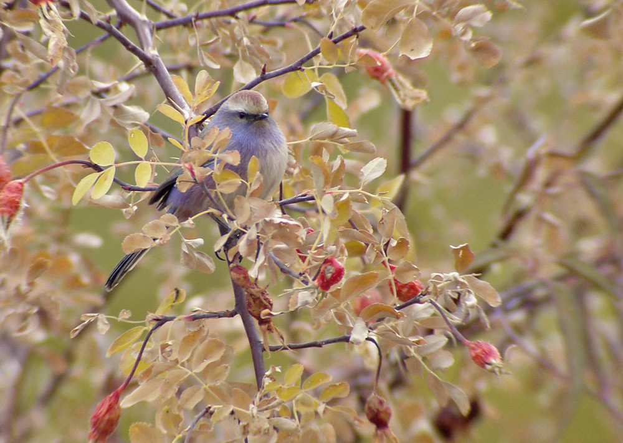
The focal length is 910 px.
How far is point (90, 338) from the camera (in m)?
0.489
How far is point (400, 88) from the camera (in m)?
0.354
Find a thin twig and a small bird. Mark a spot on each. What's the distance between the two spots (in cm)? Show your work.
Thin twig: at (287, 68), depth ≈ 31.0 cm
Small bird: at (242, 141), depth ≈ 39.1 cm
Gap across the image ≈ 2.8 cm
Depth gap = 39.1 - 31.0 = 8.1 cm
Distance = √(gap across the image² + depth gap²) = √(2.8² + 8.1²) = 8.6 cm
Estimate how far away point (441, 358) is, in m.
0.310
